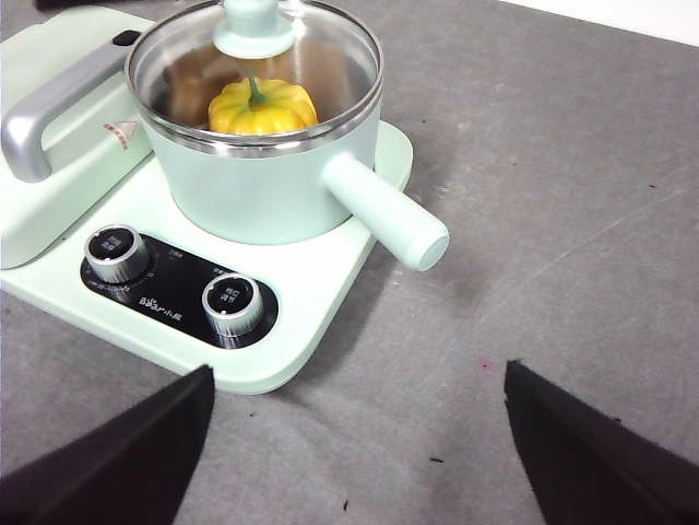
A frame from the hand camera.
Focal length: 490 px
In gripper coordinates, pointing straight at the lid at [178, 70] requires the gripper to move up.
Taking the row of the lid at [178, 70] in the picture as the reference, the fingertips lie below it.
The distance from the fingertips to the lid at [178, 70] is 30 cm.
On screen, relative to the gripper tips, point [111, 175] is higher.
